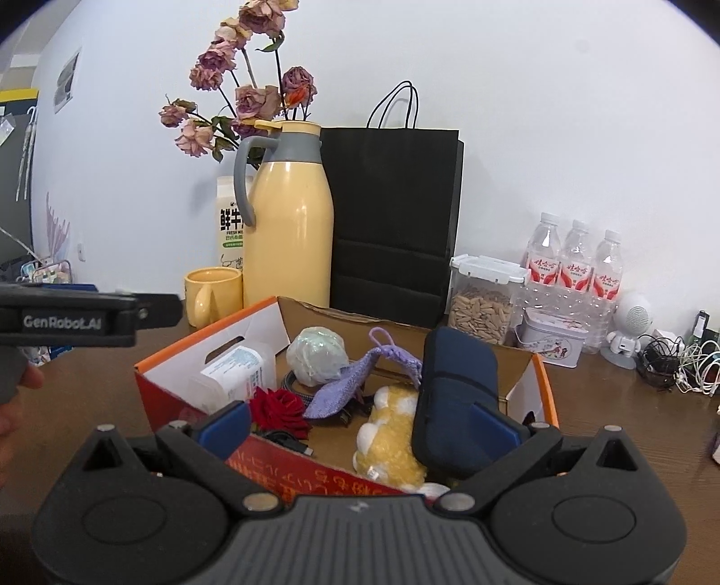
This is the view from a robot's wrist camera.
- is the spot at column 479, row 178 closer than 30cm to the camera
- No
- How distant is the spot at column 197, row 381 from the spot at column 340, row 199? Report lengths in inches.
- They're about 16.3in apart.
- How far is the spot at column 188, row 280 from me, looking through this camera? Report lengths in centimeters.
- Close to 46.0cm.
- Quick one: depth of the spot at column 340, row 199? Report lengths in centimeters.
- Roughly 55.1cm from the viewpoint.
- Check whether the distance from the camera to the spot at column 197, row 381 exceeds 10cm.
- Yes
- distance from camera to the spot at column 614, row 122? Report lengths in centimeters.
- Somewhere near 39.4cm.
